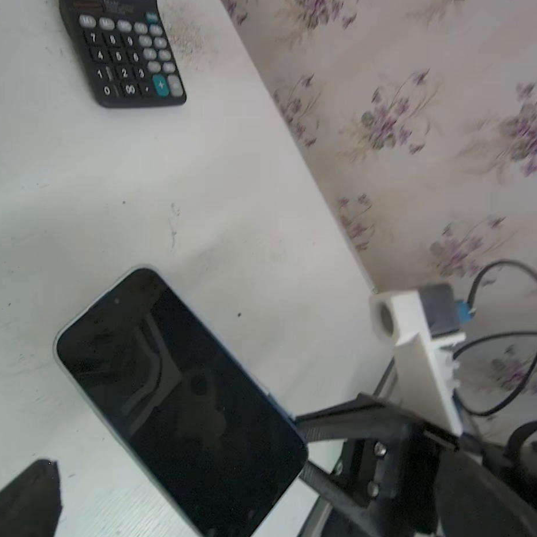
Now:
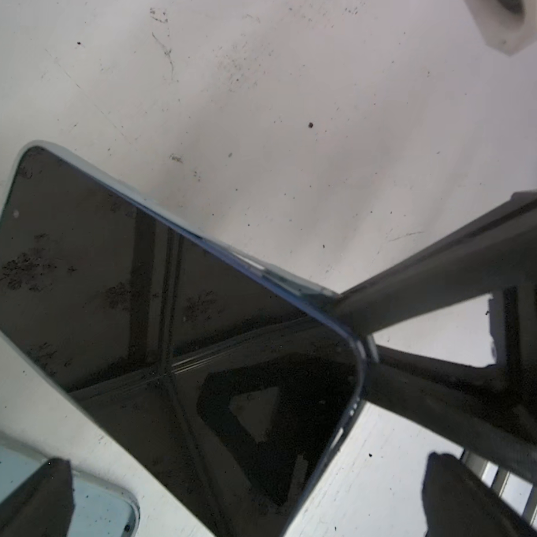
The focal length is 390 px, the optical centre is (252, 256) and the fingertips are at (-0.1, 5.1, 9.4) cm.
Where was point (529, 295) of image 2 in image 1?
[370, 443]
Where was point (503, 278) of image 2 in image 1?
[361, 434]
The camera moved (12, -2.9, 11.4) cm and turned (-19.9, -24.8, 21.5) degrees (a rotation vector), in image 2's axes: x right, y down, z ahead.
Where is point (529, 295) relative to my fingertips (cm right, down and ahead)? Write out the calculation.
In image 1: (370, 443)
Lens distortion: small, but non-square pixels can throw off triangulation
Estimated depth ≈ 9.4 cm
Right of the camera = (x - centre x) × depth / focal length = (529 - 252) × 9.4 / 390 = 6.7 cm
Down from the camera = (y - centre y) × depth / focal length = (295 - 256) × 9.4 / 390 = 0.9 cm
From the fingertips = (right, down, depth) - fingertips = (6.7, 0.9, 9.4) - (-0.1, 5.1, 9.4) = (6.8, -4.2, 0.0) cm
Between the fingers? no
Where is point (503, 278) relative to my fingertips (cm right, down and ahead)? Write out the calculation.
In image 1: (361, 434)
Lens distortion: small, but non-square pixels can throw off triangulation
Estimated depth ≈ 9.0 cm
Right of the camera = (x - centre x) × depth / focal length = (503 - 252) × 9.0 / 390 = 5.8 cm
Down from the camera = (y - centre y) × depth / focal length = (278 - 256) × 9.0 / 390 = 0.5 cm
From the fingertips = (right, down, depth) - fingertips = (5.8, 0.5, 9.0) - (-0.1, 5.1, 9.4) = (5.9, -4.6, -0.4) cm
Between the fingers? no
